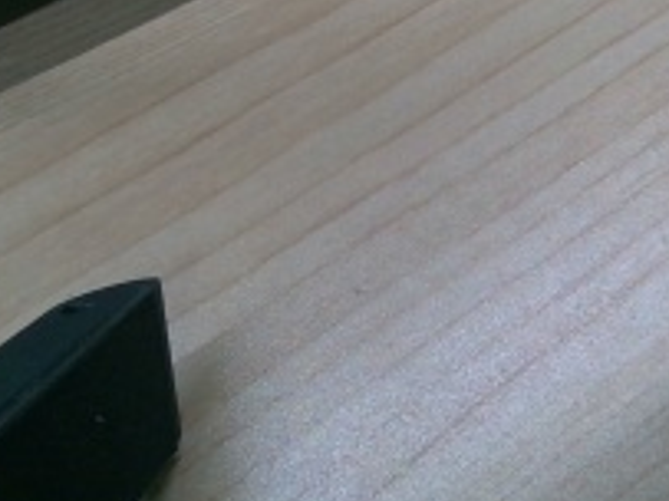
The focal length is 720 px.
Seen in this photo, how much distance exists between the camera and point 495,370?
4.74 inches

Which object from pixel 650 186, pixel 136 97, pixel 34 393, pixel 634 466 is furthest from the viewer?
pixel 136 97

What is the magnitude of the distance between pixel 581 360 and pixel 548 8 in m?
0.087

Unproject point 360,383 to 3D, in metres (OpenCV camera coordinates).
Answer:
(0.005, 0.023, 0.123)

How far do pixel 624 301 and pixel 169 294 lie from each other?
0.273ft

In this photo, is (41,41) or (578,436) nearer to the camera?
(578,436)

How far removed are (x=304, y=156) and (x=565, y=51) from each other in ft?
0.205

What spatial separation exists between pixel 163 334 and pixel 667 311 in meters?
0.085

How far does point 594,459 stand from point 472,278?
0.039 meters

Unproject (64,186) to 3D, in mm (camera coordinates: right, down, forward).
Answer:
(-54, -13, 155)

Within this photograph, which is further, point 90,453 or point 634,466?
point 634,466

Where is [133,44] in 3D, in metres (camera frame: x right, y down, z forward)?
(-0.045, -0.047, 0.173)

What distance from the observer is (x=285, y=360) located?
0.419 ft

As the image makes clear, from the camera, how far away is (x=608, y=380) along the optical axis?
0.381 ft

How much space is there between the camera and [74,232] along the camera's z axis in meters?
0.149

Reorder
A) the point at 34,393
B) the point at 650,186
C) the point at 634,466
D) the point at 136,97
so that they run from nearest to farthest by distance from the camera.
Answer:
the point at 34,393, the point at 634,466, the point at 650,186, the point at 136,97

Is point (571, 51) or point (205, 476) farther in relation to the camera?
point (571, 51)

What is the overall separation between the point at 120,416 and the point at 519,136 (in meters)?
0.096

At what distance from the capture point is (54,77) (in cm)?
17.1

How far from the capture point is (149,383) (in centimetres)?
9.1

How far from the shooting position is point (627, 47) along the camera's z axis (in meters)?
0.152

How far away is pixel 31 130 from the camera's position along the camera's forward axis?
16.4cm

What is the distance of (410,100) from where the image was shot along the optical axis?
15.4 centimetres
